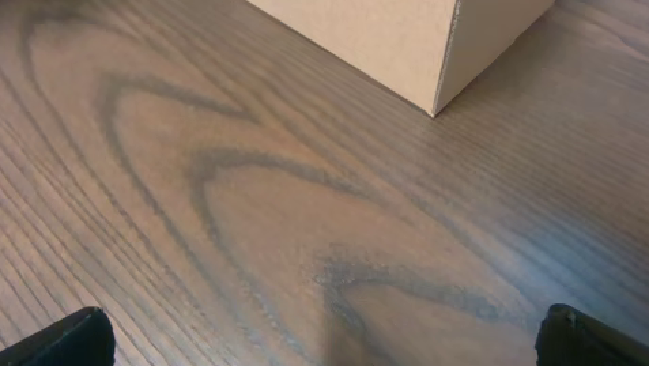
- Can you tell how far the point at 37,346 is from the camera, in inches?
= 2.9
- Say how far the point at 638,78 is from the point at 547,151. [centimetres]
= 8.3
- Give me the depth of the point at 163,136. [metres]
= 0.255
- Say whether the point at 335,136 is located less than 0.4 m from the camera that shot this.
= yes
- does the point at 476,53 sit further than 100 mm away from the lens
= yes
